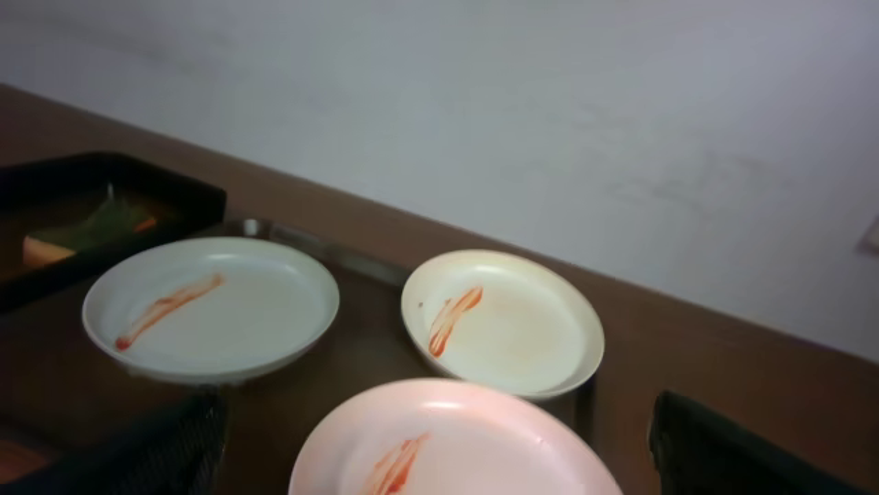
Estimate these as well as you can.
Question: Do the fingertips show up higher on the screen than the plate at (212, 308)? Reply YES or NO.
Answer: NO

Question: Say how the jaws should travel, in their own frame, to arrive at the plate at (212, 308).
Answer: left: 19.5 cm, down: 13.7 cm, forward: 25.3 cm

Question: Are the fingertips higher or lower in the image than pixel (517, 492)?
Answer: higher

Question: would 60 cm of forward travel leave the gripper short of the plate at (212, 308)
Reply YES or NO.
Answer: NO

